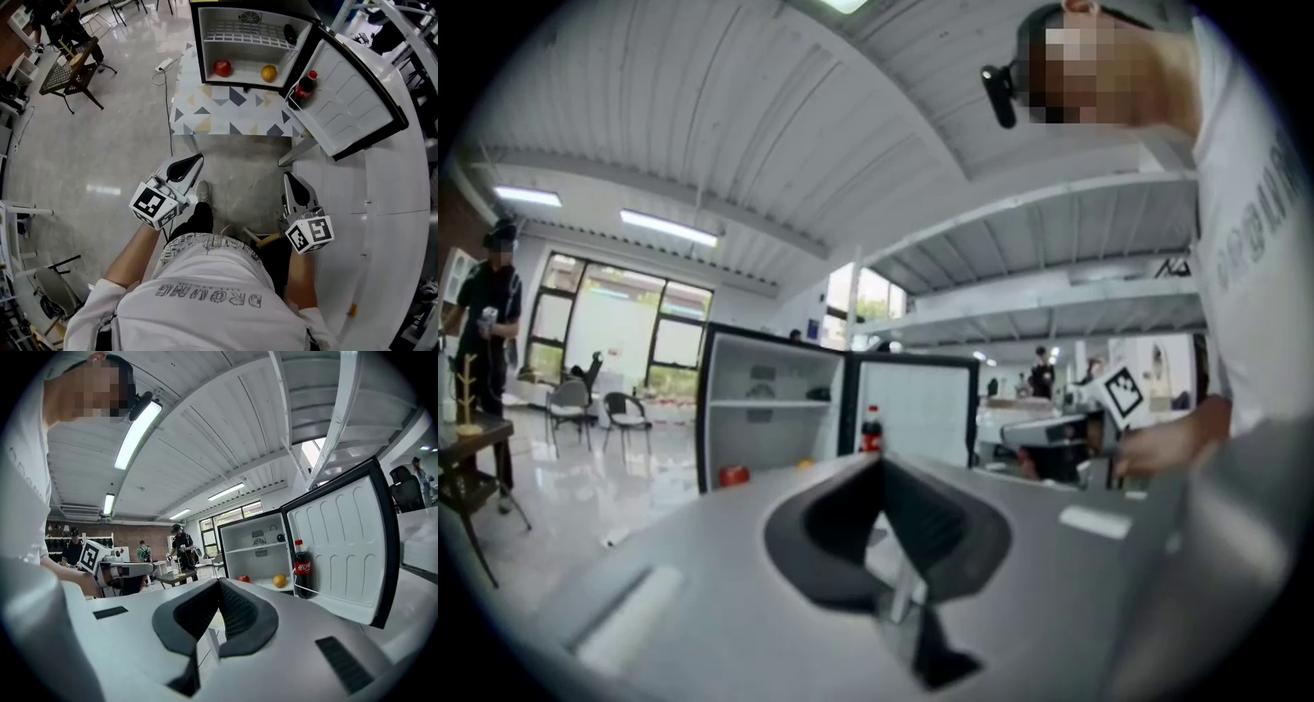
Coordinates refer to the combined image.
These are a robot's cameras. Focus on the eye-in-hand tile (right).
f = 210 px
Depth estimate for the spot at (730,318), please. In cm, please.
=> 329.0
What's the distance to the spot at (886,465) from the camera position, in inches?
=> 4.0
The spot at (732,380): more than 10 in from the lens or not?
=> Yes
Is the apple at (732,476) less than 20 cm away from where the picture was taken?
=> No
